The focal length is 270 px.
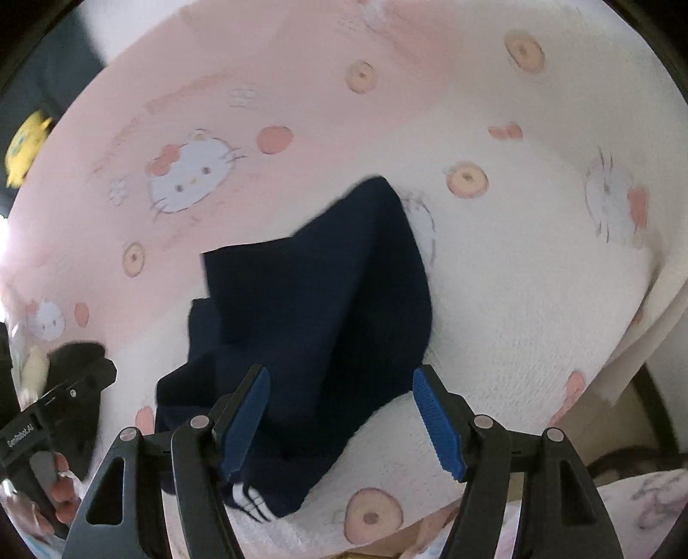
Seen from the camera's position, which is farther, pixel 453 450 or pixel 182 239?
pixel 182 239

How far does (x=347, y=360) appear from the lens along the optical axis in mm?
196

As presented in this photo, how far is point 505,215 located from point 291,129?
0.403 m

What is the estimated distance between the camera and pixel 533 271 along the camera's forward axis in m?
0.216

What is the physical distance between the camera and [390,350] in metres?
0.200

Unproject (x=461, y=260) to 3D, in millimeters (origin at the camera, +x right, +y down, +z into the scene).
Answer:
(120, -34, 249)

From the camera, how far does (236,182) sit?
16.85 inches

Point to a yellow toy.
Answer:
(26, 145)

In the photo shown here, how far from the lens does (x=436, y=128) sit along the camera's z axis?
0.344 meters

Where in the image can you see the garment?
[326, 318]

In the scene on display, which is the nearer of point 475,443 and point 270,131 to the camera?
point 475,443

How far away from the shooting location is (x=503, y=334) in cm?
20.7

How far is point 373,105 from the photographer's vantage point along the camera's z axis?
405mm

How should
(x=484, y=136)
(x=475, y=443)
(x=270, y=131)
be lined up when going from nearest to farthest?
1. (x=475, y=443)
2. (x=484, y=136)
3. (x=270, y=131)

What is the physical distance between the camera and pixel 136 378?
32.4 cm

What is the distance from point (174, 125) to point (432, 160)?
1.579 feet

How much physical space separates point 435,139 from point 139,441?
0.445 m

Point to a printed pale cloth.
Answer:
[645, 507]

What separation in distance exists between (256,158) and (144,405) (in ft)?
1.530

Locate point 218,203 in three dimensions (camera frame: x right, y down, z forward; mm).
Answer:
(-222, -164, 421)
